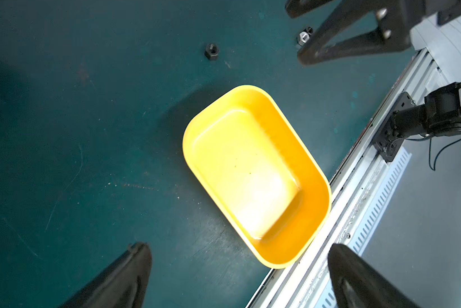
offset from gripper axis to the black nut seen at [211, 49] - Left: 5.1 centimeters, then up: 8.0 centimeters.
viewer distance to the black nut seen at [211, 49] - 34.4 centimeters.
